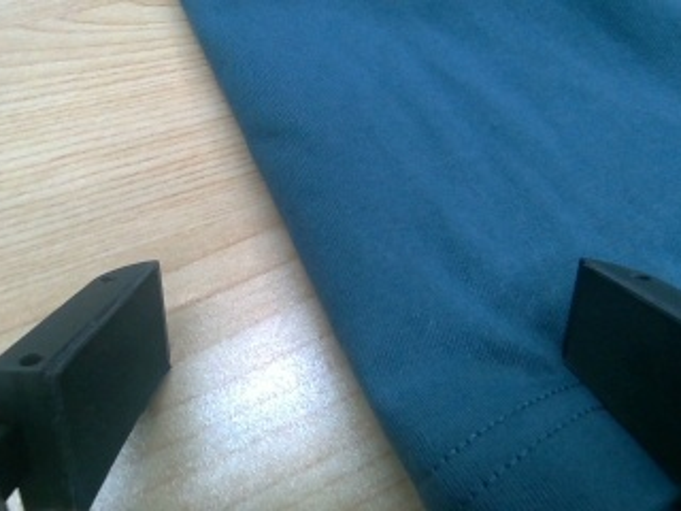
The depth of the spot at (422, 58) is 138 mm.
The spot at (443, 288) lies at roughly 95 mm from the camera.
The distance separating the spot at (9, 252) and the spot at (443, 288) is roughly 101 mm.
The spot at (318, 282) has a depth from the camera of 99 mm.
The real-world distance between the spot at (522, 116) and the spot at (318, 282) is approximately 75 mm.
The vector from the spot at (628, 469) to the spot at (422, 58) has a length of 113 mm.
